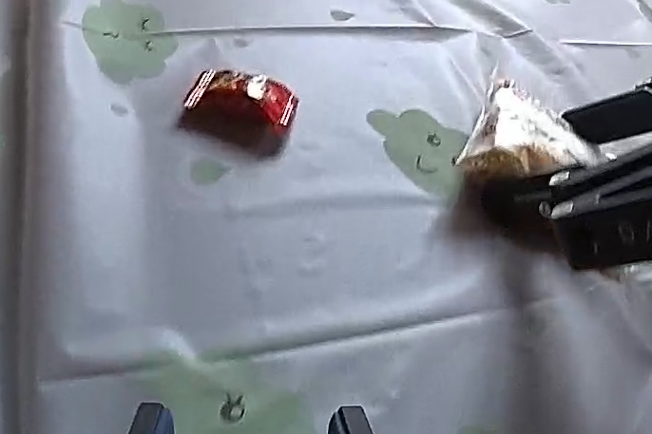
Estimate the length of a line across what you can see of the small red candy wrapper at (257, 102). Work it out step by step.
Physical span ≈ 4.1 cm
Opposite edges: (192, 87), (295, 111)
Apparent span = √((295 - 192)² + (111 - 87)²) = 106 px
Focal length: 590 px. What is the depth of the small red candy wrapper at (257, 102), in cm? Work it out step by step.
Depth = focal length × physical span / apparent span = 590 × 4.1 / 106 = 22.8 cm
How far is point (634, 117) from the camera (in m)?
0.19
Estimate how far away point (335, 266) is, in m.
0.18
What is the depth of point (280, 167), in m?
0.21
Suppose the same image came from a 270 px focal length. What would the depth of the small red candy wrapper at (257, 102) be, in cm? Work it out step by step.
Depth = focal length × physical span / apparent span = 270 × 4.1 / 106 = 10.4 cm
